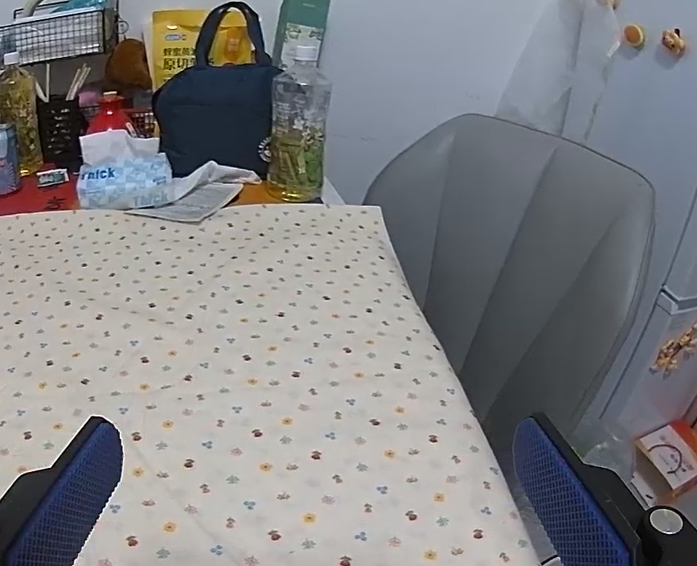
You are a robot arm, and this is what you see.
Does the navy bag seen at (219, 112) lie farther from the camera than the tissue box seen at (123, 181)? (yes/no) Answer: Yes.
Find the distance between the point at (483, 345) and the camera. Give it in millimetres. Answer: About 760 millimetres.
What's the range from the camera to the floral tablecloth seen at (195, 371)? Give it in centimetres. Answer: About 39.2 centimetres.
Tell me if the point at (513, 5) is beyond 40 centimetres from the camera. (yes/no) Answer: Yes.
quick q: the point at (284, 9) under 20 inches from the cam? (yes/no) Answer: No.
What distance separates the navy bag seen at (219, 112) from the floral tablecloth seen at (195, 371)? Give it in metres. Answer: About 0.479 metres.
